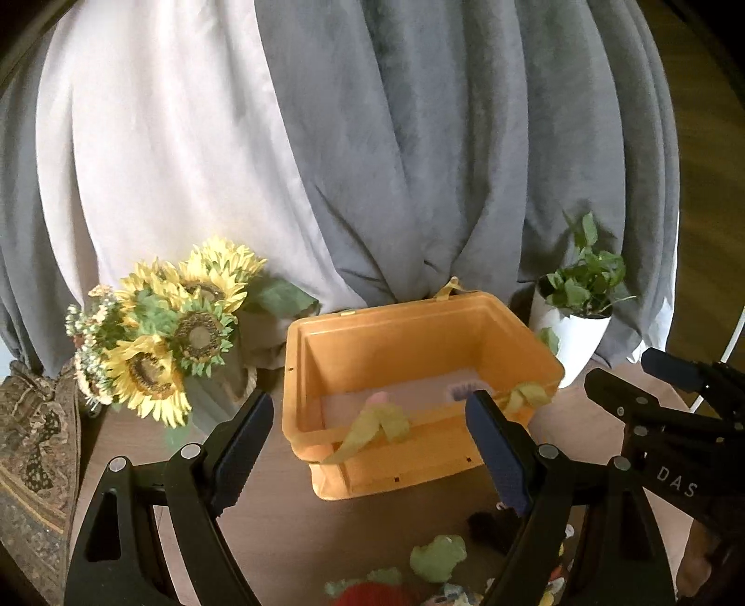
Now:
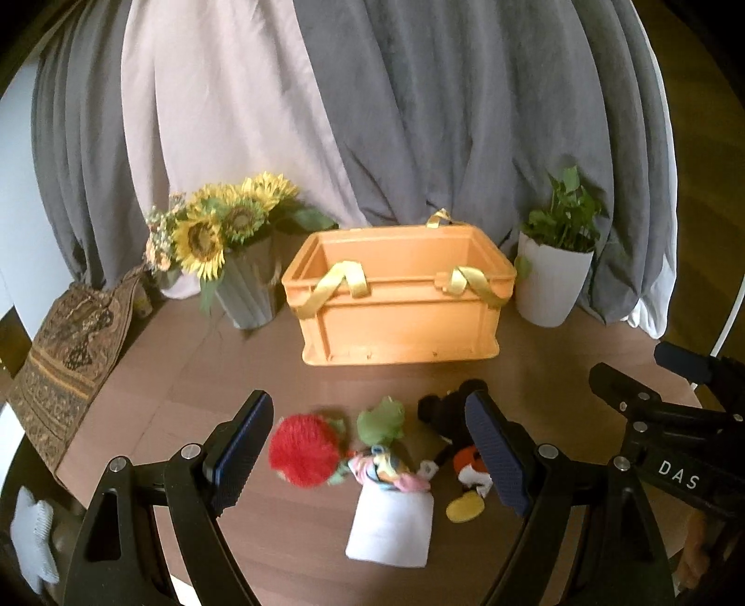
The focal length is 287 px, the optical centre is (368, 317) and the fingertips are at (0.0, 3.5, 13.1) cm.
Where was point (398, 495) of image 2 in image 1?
out of view
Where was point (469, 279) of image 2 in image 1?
[528, 397]
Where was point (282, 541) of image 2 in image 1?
out of view
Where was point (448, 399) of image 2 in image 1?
[502, 516]
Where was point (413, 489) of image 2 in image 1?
out of view
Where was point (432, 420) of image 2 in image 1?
[488, 539]
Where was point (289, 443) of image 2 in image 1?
out of view
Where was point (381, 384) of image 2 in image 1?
[418, 509]
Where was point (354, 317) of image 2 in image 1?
[380, 453]
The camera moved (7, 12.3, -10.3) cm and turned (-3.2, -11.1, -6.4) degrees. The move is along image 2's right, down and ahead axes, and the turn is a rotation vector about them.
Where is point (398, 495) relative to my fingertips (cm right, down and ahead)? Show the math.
In image 1: out of view, so can't triangulate
Depth by eye ≈ 24.2 cm
Right of the camera ≈ 2.9 cm
Down from the camera ≈ 17.5 cm
Offset = (right, down, depth) - fingertips = (2.9, 17.5, 24.2) - (0.0, 3.5, 13.1) = (2.9, 14.0, 11.1) cm
Between the fingers? no
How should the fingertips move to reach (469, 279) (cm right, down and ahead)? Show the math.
In image 1: (528, 397)
Lens distortion: too large to triangulate
Depth by eye ≈ 30.3 cm
Right of the camera ≈ 11.2 cm
Down from the camera ≈ -4.2 cm
Offset = (right, down, depth) - fingertips = (11.2, -4.2, 30.3) - (0.0, 3.5, 13.1) = (11.2, -7.7, 17.2) cm
Between the fingers? no
